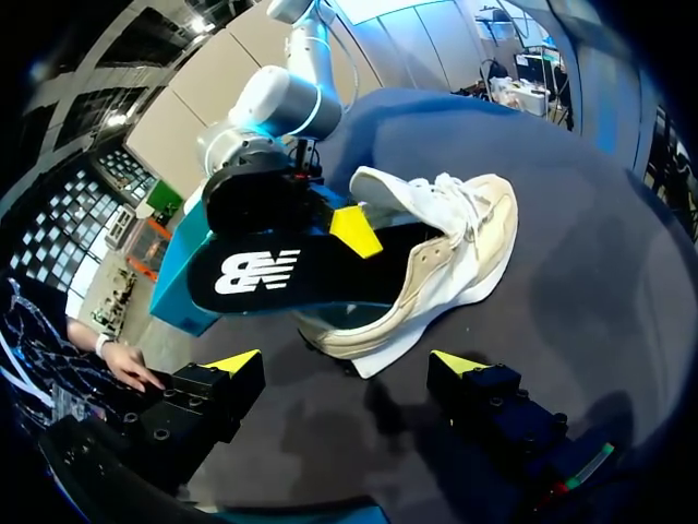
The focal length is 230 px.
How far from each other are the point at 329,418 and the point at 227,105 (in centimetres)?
243.4

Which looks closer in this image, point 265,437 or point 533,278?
point 533,278

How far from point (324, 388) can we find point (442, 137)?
498mm

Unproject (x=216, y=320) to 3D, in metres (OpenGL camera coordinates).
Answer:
(-0.288, -0.116, -0.441)

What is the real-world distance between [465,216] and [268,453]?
0.369m

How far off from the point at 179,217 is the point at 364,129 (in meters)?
5.787

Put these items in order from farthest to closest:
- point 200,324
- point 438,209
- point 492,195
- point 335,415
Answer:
1. point 200,324
2. point 335,415
3. point 492,195
4. point 438,209

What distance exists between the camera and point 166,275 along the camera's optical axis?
18.06 inches

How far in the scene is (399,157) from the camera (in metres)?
0.421

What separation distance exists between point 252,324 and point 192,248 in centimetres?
45.4

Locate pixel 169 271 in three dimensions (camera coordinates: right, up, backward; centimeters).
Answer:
(-47.0, -1.0, -47.9)

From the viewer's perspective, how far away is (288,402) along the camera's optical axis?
26.3 cm

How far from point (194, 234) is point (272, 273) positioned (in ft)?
2.271

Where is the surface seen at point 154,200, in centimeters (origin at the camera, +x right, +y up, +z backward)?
(-532.3, 185.8, -450.8)

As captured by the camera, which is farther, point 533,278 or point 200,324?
point 200,324

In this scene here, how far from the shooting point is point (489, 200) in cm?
18.7

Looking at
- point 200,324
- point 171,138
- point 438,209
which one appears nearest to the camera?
point 438,209

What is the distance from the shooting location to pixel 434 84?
1.705 m

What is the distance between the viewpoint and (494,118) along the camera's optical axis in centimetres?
35.2

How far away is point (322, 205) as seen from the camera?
0.179 m

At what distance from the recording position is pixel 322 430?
22.2cm

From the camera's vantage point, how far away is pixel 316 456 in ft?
0.669
